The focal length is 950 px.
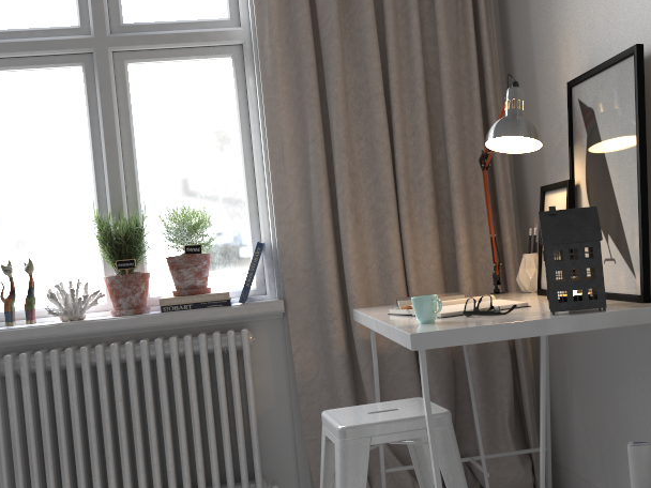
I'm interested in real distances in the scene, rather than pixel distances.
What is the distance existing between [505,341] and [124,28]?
1.74 metres

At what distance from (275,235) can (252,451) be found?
29.9 inches

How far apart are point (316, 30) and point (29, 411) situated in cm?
160

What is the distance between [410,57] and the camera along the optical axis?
3.33m

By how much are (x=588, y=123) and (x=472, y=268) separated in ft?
2.79

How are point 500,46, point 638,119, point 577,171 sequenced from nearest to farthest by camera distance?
point 638,119
point 577,171
point 500,46

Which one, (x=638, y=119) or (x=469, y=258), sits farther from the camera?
(x=469, y=258)

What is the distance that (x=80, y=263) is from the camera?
136 inches

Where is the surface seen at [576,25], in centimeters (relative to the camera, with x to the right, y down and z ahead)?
(73, -64, 271)

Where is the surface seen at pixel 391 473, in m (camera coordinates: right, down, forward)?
(0.23, 0.79, 3.26)

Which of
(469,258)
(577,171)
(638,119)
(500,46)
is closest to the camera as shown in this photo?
(638,119)

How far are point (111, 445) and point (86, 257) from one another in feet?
2.23

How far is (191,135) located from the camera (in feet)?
11.4

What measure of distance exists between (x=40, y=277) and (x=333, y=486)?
1.38 metres

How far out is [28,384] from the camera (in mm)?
3180

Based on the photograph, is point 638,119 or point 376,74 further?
point 376,74

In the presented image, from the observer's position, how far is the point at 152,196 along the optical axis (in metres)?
3.47

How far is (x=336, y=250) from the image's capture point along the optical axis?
3.30 metres

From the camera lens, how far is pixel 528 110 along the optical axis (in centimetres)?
323

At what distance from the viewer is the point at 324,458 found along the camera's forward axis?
268cm

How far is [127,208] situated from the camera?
135 inches

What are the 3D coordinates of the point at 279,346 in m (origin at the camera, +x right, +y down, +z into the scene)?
(-0.16, 0.36, 3.38)
